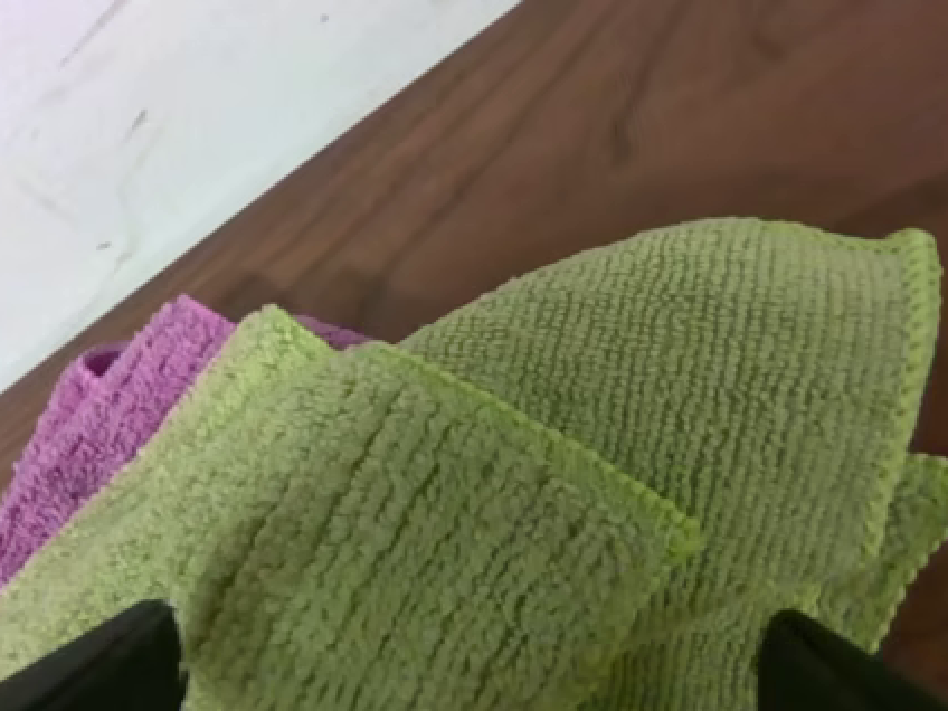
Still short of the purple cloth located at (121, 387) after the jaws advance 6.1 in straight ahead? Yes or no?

No

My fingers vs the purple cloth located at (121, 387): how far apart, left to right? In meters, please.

left: 0.088

